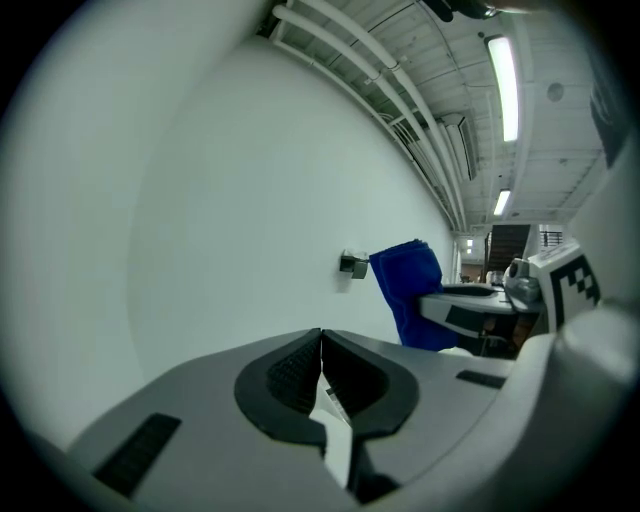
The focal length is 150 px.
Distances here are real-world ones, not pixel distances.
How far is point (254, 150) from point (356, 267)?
837mm

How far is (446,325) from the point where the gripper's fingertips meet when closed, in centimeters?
11.9

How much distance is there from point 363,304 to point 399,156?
1763 millimetres

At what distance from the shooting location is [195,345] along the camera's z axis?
1.556 feet

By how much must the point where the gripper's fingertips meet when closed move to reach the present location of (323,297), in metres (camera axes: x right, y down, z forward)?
(0.013, 0.194, 0.769)

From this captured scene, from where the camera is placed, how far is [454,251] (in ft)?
15.050

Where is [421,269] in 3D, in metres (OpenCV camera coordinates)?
(0.106, 0.014, 0.140)

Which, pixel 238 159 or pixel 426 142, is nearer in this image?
pixel 238 159

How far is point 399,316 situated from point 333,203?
84.0cm

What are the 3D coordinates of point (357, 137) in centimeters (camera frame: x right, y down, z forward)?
(31.0, -98.1, 103.9)

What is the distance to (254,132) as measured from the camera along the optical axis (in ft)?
1.910

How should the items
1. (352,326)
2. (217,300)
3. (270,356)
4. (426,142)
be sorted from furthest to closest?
1. (426,142)
2. (352,326)
3. (217,300)
4. (270,356)

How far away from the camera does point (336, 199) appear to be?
2.992 feet

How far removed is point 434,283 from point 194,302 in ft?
2.381

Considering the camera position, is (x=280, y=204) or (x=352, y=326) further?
(x=352, y=326)

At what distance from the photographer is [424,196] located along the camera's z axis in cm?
207.7

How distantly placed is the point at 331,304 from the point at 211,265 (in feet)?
2.276

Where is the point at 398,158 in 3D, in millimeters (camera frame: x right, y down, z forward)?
(938, -1168, 1500)

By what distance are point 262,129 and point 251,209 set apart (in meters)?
0.436

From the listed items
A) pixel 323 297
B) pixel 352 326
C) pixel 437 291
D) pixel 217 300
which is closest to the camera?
pixel 437 291

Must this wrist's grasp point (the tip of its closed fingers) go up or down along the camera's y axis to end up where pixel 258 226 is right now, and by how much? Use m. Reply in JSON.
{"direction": "up", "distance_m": 0.185}

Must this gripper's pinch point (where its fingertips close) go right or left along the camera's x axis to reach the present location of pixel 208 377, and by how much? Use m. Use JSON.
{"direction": "left", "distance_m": 0.055}

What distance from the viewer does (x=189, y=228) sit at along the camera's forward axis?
467mm

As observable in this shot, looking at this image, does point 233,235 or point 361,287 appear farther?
point 361,287

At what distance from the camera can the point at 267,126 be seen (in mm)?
615

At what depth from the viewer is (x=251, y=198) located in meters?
0.610

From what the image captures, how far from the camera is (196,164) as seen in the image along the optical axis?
1.488ft
